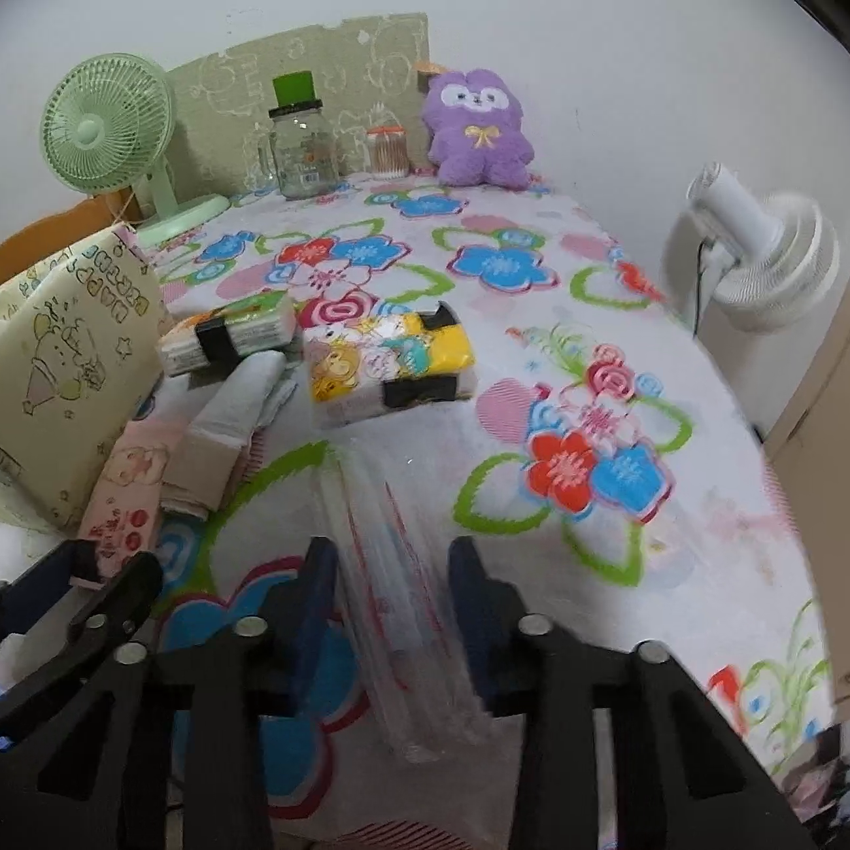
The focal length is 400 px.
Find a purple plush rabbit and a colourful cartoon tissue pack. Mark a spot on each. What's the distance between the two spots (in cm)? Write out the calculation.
Purple plush rabbit: at (471, 116), depth ≈ 37.9 cm
Colourful cartoon tissue pack: at (373, 364), depth ≈ 16.8 cm
Difference across the image ≈ 40.5 cm
Depth difference = 37.9 - 16.8 = 21.1 cm
Total distance = √(difference across the image² + depth difference²) = √(40.5² + 21.1²) = 45.7 cm
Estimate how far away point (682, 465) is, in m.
0.147
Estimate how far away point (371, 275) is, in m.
0.275
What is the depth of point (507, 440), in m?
0.166
